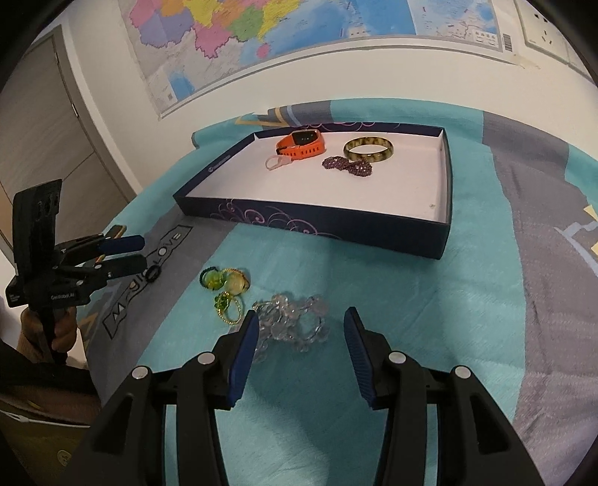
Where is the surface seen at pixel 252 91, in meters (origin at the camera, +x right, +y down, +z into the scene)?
(-0.101, -0.358, 0.386)

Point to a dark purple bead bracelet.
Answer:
(348, 165)

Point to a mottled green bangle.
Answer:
[368, 149]

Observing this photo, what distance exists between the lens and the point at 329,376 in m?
0.110

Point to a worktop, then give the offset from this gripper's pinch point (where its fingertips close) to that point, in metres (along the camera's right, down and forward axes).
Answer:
(429, 291), offset (0.078, -0.016, -0.006)

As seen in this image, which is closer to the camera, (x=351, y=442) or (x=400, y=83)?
(x=351, y=442)

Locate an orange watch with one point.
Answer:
(302,144)

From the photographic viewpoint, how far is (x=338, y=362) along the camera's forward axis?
0.114 metres

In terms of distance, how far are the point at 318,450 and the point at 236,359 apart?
67mm

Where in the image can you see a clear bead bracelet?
[295,323]

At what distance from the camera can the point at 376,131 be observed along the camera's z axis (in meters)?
0.251

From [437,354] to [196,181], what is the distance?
0.321 meters

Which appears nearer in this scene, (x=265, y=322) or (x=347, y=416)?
(x=347, y=416)

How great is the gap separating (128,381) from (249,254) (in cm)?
14.5

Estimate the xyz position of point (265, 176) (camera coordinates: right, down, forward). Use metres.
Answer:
(-0.044, -0.104, 0.274)

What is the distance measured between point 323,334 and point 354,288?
0.115 feet

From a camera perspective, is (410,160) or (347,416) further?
(410,160)

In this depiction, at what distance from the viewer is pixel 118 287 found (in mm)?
219

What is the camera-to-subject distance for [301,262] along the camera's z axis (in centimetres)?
16.8

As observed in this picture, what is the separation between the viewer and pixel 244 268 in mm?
179

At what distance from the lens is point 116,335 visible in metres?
0.168

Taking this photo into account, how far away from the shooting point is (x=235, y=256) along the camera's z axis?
7.57 inches

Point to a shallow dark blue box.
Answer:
(444, 186)
